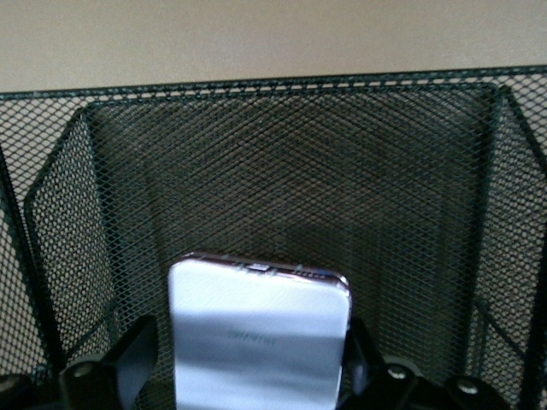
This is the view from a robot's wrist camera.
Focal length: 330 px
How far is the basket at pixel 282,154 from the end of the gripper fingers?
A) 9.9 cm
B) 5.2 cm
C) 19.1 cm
A) 9.9 cm
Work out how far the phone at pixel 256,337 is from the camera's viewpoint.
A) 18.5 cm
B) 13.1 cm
B) 13.1 cm
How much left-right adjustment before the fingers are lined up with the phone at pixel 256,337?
right by 0.3 cm
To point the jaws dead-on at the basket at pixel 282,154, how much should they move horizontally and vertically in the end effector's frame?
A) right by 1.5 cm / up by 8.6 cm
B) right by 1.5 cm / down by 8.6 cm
A) right by 1.5 cm / up by 8.6 cm
